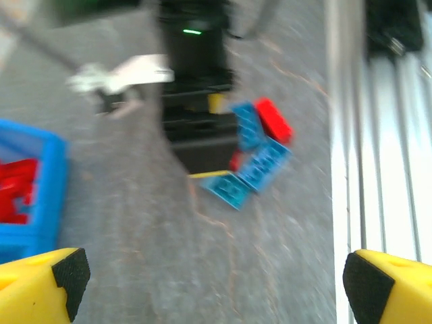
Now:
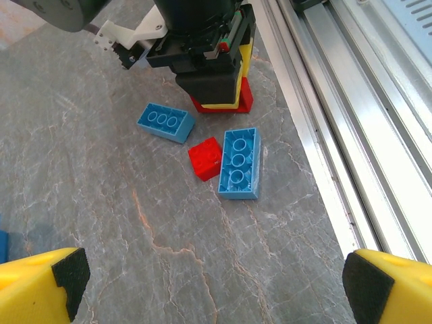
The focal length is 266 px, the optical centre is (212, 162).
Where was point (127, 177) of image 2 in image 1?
hidden
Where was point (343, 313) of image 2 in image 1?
[324, 300]
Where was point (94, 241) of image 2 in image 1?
[145, 193]
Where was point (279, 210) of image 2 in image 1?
[299, 218]
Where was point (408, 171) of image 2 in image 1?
[402, 222]
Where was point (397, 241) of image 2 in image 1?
hidden
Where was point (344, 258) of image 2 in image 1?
[336, 266]
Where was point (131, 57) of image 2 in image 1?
moved
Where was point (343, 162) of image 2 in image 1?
[359, 199]
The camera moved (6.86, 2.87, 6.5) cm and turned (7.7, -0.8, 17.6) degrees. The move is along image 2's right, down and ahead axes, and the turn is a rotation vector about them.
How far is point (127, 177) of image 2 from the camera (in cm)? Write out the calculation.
Match in image 1: hidden, so can't triangulate
Depth ≈ 32.0 cm
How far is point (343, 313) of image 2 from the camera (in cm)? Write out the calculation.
Match in image 1: (324, 300)
Lens distortion: small
Without the rotation = (324, 300) rotated by (-7.7, 0.8, -17.6) degrees = (382, 304)
Parallax in x = 382 - 343 = 39 px
Pixels from centre = 382 - 212 = 170 px
Depth = (focal length · move right - pixels from centre · move ahead) / parallax = (266 · 6.86 - 170 · 6.5) / 39 = (1824.76 - 1105) / 39 = 719.76 / 39 = 18.5 cm
